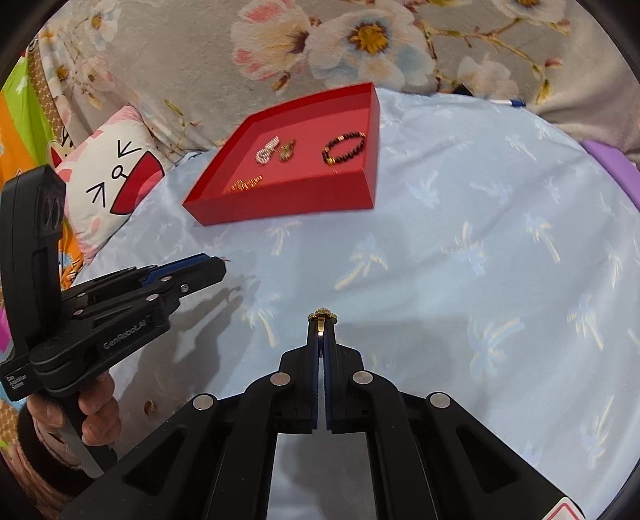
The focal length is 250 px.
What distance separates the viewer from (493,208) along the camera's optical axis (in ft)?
0.63

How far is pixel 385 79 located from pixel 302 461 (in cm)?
53.8

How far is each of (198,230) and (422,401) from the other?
0.34 m

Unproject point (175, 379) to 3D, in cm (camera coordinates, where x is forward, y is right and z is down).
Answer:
(17.6, -13.0, 9.8)

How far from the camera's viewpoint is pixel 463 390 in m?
0.12

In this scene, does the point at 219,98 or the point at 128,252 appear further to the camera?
the point at 219,98

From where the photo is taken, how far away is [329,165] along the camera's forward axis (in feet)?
0.96

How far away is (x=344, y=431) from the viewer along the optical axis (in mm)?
65

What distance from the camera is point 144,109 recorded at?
455 mm

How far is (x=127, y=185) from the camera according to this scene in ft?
1.52

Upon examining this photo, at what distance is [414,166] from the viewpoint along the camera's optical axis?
0.829ft

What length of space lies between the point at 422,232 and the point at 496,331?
0.10 metres

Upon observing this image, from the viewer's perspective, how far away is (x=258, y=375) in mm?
163

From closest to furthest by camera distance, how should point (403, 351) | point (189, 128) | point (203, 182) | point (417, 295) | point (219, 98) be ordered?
point (403, 351), point (417, 295), point (203, 182), point (219, 98), point (189, 128)

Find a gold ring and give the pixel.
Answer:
(322,316)

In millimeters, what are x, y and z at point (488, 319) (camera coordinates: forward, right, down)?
(138, 113, 34)

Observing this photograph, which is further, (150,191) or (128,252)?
(150,191)
